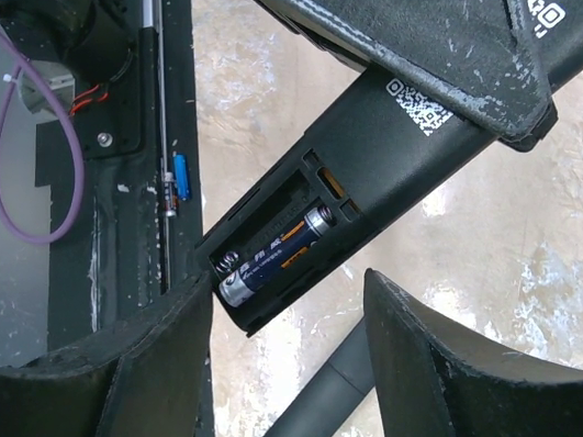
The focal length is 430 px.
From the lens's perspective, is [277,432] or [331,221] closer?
[331,221]

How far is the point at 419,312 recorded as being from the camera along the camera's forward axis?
102 millimetres

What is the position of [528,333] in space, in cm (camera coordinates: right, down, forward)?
(17.1, 8.3, 30.7)

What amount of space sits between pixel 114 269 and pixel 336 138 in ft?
1.034

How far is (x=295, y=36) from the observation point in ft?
1.299

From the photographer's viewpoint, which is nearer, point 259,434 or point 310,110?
point 259,434

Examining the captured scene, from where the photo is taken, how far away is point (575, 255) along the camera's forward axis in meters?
0.311

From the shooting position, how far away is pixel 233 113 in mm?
394

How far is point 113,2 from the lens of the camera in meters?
0.422

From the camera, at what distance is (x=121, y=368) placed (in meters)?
0.069

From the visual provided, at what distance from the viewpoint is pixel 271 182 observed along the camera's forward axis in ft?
0.455

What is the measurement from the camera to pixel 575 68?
0.100 metres

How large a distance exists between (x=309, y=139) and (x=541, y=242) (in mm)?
263

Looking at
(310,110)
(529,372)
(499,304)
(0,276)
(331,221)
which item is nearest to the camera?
(529,372)

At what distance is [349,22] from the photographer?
0.112 m

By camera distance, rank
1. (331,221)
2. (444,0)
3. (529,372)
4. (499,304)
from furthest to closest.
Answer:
(499,304), (331,221), (444,0), (529,372)

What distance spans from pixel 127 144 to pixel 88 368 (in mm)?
364

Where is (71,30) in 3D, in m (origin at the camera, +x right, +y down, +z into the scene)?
(-0.161, -0.138, 0.317)

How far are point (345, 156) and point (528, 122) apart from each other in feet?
0.154

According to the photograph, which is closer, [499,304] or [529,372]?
[529,372]

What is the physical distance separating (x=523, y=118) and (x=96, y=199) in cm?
38.0

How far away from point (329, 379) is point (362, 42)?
0.266m

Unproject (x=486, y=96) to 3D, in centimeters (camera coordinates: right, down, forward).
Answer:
(4.5, -2.8, 9.9)
